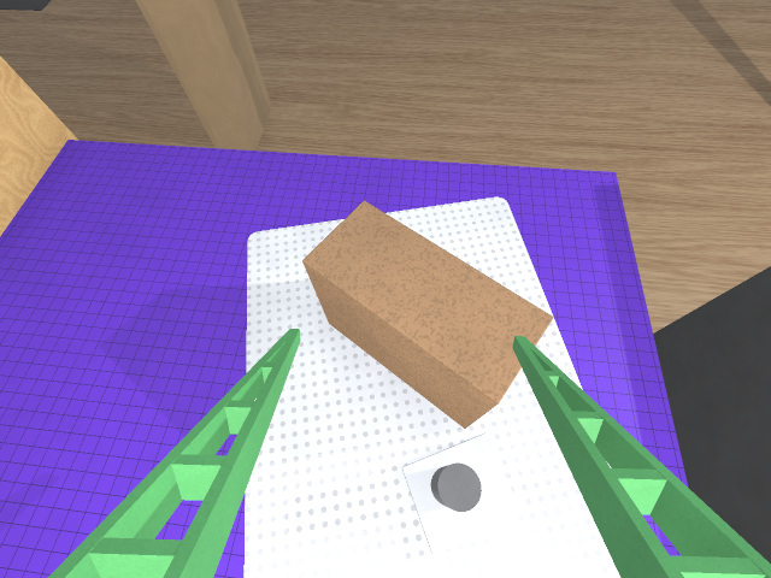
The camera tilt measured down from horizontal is 63°.
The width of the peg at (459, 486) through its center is 28 mm.
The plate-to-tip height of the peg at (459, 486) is 55 mm.
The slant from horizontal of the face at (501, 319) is 0°.
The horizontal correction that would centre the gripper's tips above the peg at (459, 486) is 68 mm.
